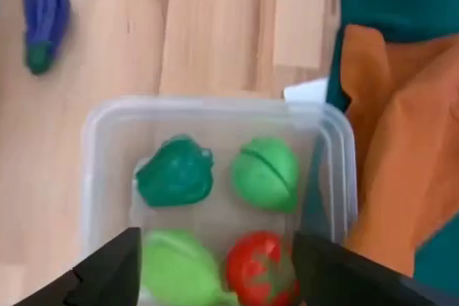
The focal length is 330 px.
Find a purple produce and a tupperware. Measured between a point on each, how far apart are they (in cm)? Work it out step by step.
Purple produce: pixel (46, 30), depth ≈ 25.0 cm
Tupperware: pixel (104, 134), depth ≈ 21.1 cm
Difference across the image ≈ 10.0 cm
Depth difference = 25.0 - 21.1 = 3.9 cm
Distance = sqrt(difference across the image^2 + depth difference^2) = sqrt(10.0^2 + 3.9^2) = 10.7 cm
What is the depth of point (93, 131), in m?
0.204
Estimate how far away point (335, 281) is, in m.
0.083
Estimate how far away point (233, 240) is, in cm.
26.8
